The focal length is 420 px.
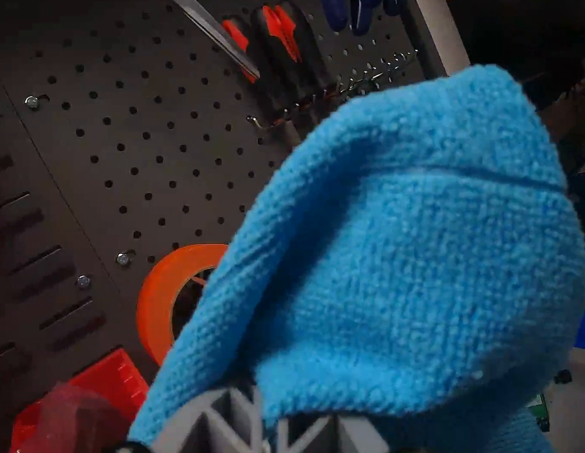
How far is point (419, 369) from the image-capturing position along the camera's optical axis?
0.09 meters

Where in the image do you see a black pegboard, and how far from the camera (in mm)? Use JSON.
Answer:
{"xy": [102, 122], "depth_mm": 351}

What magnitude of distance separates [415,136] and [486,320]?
4.2 centimetres

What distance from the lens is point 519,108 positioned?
0.09 m

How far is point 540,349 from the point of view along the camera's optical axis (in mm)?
93

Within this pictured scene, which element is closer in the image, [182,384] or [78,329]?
[182,384]

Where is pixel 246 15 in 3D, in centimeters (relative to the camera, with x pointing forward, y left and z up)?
(42.5, 4.5, 21.9)

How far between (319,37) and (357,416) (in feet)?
1.48

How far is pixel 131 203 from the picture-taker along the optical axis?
359mm

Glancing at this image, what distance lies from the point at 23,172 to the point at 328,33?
0.35 m

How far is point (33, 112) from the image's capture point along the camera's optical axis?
32.3 centimetres

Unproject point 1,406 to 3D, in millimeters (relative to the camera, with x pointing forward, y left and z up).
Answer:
(293, 236, -144)

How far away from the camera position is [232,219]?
405mm

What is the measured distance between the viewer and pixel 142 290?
325mm

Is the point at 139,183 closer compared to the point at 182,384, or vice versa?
the point at 182,384

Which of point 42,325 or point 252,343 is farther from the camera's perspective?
point 42,325

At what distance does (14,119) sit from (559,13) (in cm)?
43.6

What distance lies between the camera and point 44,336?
1.036ft
